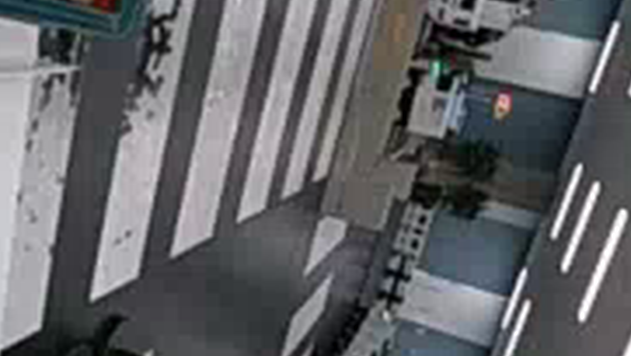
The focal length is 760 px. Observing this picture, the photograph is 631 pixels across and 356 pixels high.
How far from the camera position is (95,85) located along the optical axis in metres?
2.266

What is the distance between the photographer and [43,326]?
2.322 metres

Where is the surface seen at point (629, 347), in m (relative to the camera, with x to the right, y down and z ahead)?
(2.383, 1.336, 6.322)

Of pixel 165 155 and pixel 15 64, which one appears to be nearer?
pixel 15 64

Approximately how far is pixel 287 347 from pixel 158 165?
4877mm

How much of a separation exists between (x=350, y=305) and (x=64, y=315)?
1027.9 cm

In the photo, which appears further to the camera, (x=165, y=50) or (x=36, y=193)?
(x=165, y=50)

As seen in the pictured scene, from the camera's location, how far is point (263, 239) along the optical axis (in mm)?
5039

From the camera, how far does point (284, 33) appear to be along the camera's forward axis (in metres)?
4.106

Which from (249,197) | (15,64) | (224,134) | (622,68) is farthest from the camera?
(622,68)

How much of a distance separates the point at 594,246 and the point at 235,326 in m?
5.777

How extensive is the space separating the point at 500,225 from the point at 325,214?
9.151 metres

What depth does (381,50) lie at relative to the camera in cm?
704.3

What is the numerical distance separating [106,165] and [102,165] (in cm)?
3.7

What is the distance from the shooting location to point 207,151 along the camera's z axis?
3.442m

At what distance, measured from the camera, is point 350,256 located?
10.351 meters

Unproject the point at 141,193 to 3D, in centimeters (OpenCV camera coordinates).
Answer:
(-66.4, 5.6, 282.7)

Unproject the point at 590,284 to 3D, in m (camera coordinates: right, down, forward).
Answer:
(2.893, 1.177, 8.777)

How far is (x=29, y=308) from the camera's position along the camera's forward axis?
220.2 cm

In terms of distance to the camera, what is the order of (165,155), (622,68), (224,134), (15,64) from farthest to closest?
(622,68)
(224,134)
(165,155)
(15,64)

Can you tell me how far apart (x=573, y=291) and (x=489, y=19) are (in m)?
3.370

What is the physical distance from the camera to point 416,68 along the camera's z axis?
30.254ft

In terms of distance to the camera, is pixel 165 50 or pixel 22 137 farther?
pixel 165 50
